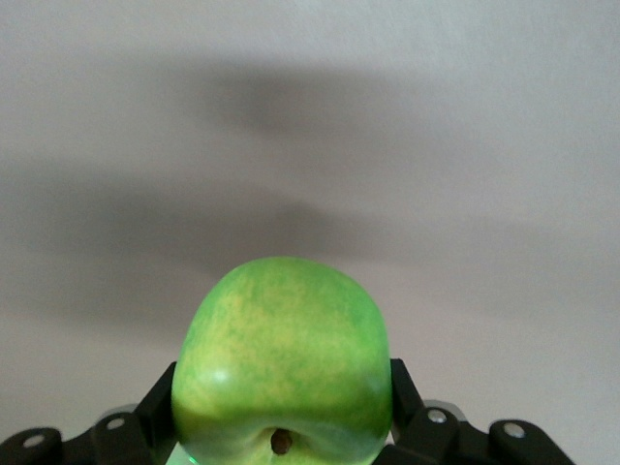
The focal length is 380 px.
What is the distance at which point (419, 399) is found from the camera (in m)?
0.119

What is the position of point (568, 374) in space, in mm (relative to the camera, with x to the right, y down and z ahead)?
(224, 123, 325)

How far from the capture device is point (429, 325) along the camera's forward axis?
1.026ft

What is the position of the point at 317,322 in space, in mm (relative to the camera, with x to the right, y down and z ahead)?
(1, 26, 112)

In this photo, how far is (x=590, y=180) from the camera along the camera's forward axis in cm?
24.8

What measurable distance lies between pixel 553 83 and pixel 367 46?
0.375 ft

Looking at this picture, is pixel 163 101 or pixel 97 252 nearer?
pixel 163 101

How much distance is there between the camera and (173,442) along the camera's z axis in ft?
0.422

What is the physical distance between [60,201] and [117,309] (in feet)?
0.343

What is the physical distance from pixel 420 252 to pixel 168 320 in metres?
0.225

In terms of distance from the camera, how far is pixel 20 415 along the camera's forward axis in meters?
0.414

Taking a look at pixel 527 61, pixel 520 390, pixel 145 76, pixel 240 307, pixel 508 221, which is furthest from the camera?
pixel 520 390

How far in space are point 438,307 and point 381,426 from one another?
20.3 cm

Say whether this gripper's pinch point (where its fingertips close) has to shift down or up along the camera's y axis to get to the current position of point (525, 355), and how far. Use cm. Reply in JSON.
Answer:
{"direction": "down", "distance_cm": 4.4}

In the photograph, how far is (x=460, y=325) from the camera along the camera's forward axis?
12.21 inches

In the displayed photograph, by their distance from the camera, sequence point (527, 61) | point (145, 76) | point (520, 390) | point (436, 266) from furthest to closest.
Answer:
point (520, 390)
point (436, 266)
point (145, 76)
point (527, 61)

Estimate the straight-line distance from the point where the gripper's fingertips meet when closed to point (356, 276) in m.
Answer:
0.143

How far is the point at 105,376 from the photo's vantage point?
0.374 m

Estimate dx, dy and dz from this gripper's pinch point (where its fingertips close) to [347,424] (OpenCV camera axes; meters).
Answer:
(0.021, -0.004, -0.055)

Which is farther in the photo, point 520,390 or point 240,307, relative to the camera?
point 520,390

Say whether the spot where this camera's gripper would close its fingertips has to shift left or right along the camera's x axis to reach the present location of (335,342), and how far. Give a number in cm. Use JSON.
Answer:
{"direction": "right", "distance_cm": 1.8}

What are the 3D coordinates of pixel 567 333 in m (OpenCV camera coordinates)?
(0.210, 0.082, 0.306)

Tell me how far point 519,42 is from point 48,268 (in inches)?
15.24

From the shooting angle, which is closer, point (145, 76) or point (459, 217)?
point (145, 76)

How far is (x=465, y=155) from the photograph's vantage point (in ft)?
0.810

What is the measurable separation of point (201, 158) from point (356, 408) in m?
0.207

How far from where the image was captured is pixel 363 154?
252 mm
